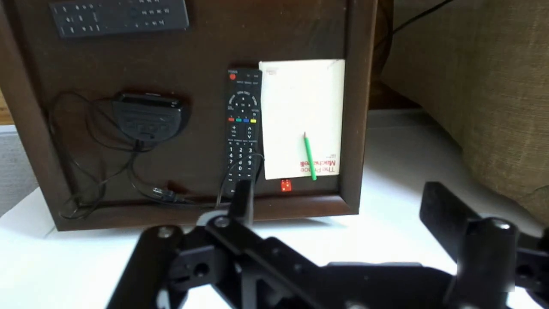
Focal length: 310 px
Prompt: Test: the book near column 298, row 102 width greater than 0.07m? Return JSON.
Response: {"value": true}

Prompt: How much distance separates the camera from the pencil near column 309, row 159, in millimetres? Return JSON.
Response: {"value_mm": 508}

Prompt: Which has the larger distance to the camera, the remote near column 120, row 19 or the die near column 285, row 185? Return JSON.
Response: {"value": "die"}

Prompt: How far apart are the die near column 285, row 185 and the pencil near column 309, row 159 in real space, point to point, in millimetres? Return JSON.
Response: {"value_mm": 64}

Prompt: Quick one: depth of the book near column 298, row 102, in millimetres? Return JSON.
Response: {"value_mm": 479}

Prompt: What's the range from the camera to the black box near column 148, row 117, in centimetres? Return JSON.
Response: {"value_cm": 44.2}

